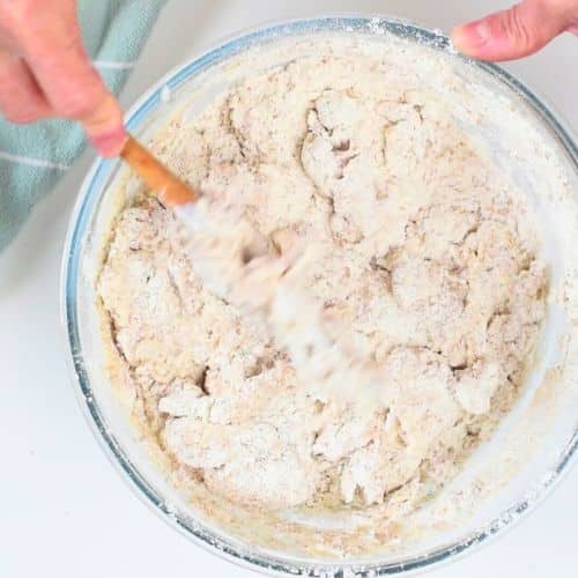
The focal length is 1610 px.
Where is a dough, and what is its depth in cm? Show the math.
Location: (362, 284)
Opposite edges: (272, 510), (383, 63)
Apparent size = sqrt((383 - 272)^2 + (510 - 63)^2) = 461 px
True size: about 23.0 cm
Distance from the camera = focal length * true size / apparent size = 1610 * 23.0 / 461 = 80.3 cm
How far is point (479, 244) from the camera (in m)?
0.802
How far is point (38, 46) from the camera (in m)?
0.647
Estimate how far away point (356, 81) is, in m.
0.801
